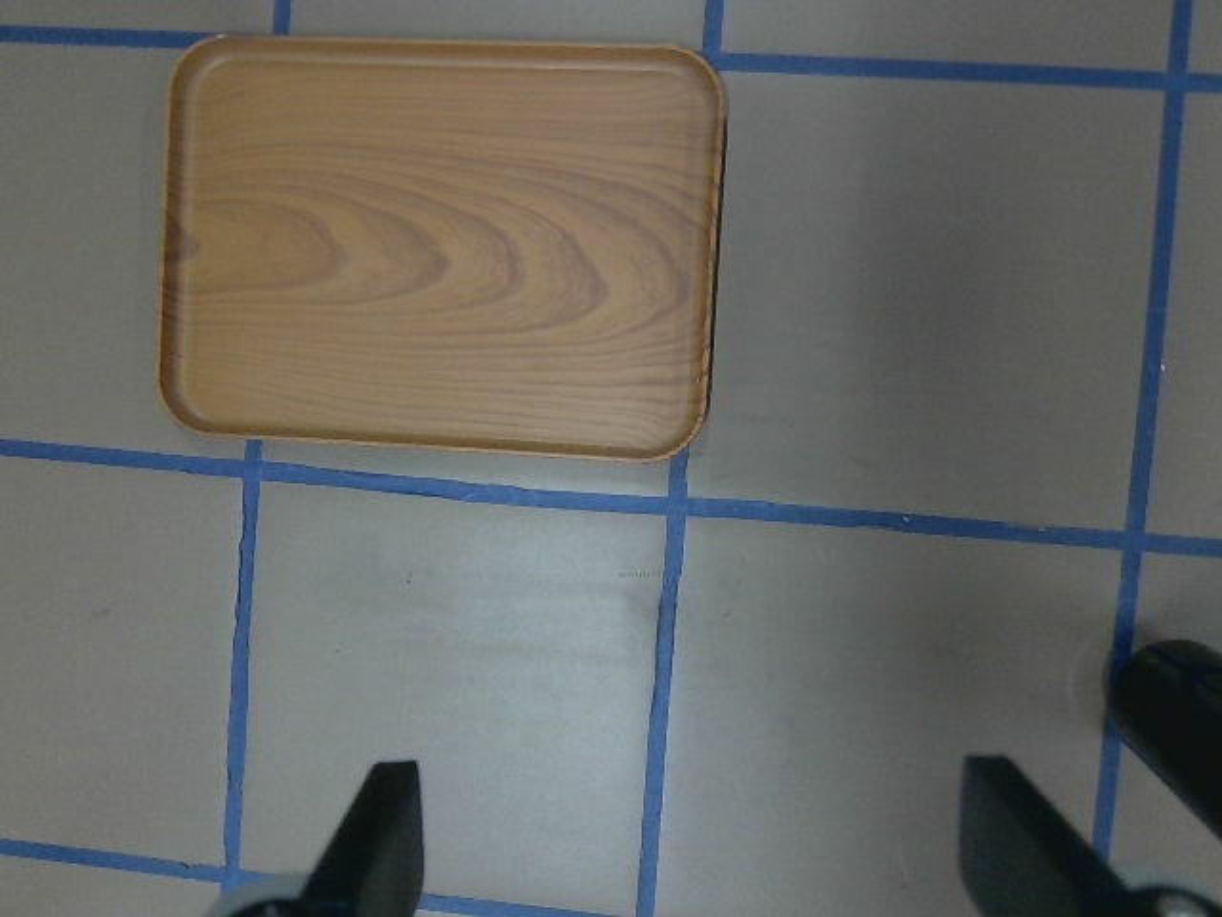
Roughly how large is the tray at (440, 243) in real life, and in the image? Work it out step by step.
Actual size ≈ 30.8 cm
Edges: (166, 231), (715, 256)
Size in pixels = sqrt((715 - 166)^2 + (256 - 231)^2) = 550 px
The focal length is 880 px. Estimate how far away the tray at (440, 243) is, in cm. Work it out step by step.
Depth = focal length * actual size / size in pixels = 880 * 30.8 / 550 = 49.3 cm
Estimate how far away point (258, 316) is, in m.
0.496
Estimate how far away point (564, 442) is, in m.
0.484
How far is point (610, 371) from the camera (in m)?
0.481
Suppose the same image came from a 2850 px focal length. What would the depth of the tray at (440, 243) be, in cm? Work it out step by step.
Depth = focal length * actual size / size in pixels = 2850 * 30.8 / 550 = 159.6 cm
